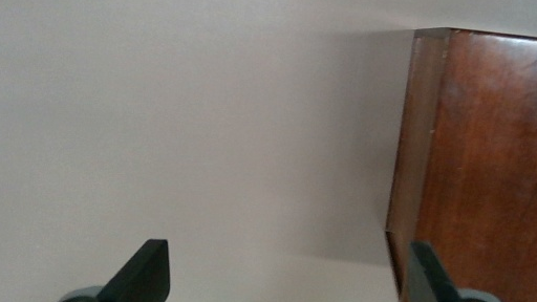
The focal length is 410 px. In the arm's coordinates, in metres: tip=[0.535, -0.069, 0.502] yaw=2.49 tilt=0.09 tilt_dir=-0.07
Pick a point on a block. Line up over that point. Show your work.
Block: pixel (521, 168)
Spot straight below the gripper: (331, 103)
Gap right in the picture ≈ 0.218 m
Gap up in the picture ≈ -0.048 m
Picture right, in the arm's axes = (cos(yaw), sin(yaw)) = (cos(2.49), sin(2.49)) = (-0.795, 0.606)
Picture up, in the arm's axes = (-sin(yaw), cos(yaw)) = (-0.606, -0.795)
Move = gap right * picture right + gap up * picture up = 0.218 * (-0.795, 0.606) + (-0.048) * (-0.606, -0.795) = (-0.144, 0.170) m
New position = tip + move = (0.535, -0.069) + (-0.144, 0.170) = (0.391, 0.101) m
Distance to move = sqrt((-0.144)^2 + 0.170^2) = 0.223 m
Lined up before the move (within 0.02 m)? 0.223 >= 0.02, so no
